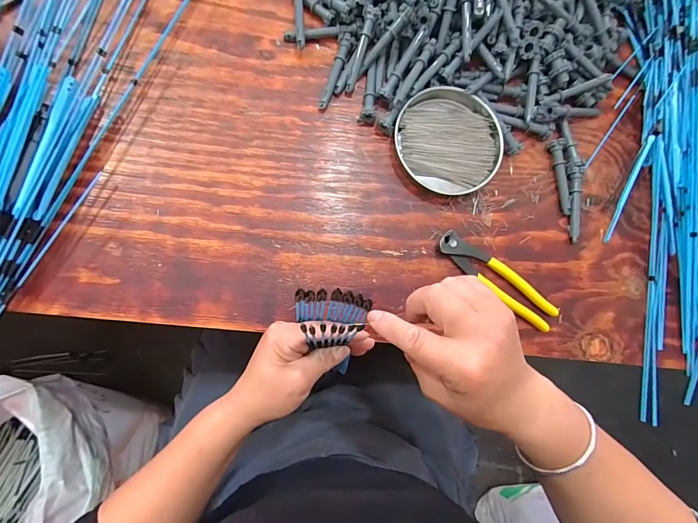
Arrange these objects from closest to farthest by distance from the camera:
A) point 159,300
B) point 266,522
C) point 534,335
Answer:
1. point 266,522
2. point 159,300
3. point 534,335

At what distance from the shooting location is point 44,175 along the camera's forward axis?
364 mm

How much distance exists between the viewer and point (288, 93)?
17.33 inches

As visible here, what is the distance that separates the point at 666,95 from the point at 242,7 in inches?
21.46

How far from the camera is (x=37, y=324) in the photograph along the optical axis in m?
0.958

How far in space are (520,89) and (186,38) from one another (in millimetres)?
413

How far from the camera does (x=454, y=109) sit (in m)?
0.472

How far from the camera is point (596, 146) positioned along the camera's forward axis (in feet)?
1.589

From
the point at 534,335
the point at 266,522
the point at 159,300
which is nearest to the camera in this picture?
the point at 266,522

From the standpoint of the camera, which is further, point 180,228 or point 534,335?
point 534,335

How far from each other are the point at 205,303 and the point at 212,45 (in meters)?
0.307

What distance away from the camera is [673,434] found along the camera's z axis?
1.166m

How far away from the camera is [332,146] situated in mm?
440

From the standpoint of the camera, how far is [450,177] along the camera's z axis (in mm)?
443

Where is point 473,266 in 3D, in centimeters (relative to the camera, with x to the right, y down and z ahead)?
(14.9, 0.6, 43.7)

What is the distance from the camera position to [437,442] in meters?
0.515

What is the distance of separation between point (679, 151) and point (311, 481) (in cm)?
58.7

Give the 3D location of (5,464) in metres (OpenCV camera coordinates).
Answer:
(-0.692, 0.410, 0.735)

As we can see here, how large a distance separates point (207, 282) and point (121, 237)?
10.2 centimetres

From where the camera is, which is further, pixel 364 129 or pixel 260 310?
pixel 364 129

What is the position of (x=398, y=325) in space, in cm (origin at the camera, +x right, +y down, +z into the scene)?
(3.3, 4.2, 24.1)

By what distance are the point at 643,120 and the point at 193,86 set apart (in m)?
0.585

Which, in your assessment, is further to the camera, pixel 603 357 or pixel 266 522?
pixel 603 357
